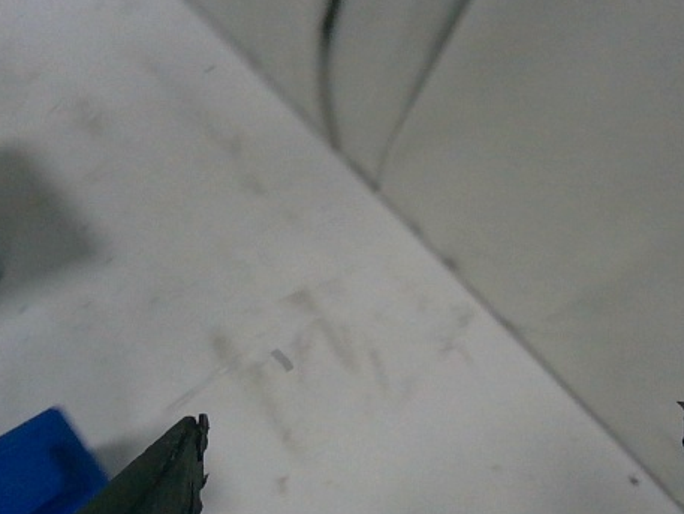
- Where along the depth axis is the point at (639, 333), counting from the camera? A rough figure will do.
- 293 mm
- How much distance separates the camera from the point at (451, 233)? A rough figure will do.
- 373 mm
- What's the depth to the point at (575, 360)? A rough figure will do.
- 348 mm
- Compute the norm of the vector from the point at (584, 242) to the point at (274, 224). A rough figure will do.
- 190 mm
- Let me check the distance from the point at (451, 233) to the point at (575, 360). A rough figure will do.
- 108 mm
- distance from camera to the point at (584, 242)? A rough figure will do.
- 291 mm
- Going by depth from the camera, is the point at (614, 243) the nearer one relative to the point at (437, 312)? Return a boolean.
- true
- Camera distance of the point at (274, 224)? A rough figure will do.
- 387 mm
